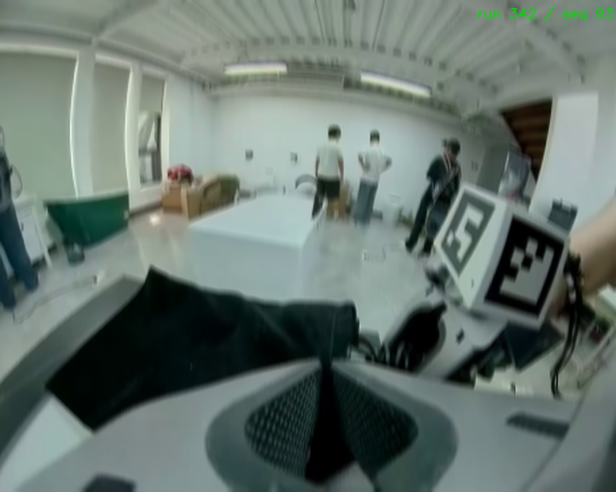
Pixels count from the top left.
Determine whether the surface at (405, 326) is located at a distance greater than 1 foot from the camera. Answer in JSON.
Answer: {"value": false}
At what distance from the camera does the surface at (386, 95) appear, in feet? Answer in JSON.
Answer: {"value_ft": 12}
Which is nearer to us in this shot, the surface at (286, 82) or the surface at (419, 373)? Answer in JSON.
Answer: {"value": "surface at (419, 373)"}
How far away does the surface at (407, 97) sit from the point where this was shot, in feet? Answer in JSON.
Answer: {"value_ft": 12}
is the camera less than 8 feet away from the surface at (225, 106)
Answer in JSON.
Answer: {"value": false}
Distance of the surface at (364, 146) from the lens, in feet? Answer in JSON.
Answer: {"value_ft": 14}
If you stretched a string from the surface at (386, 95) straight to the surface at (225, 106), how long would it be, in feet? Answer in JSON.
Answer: {"value_ft": 12}
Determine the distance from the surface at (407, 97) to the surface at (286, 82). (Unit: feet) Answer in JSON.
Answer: {"value_ft": 9}
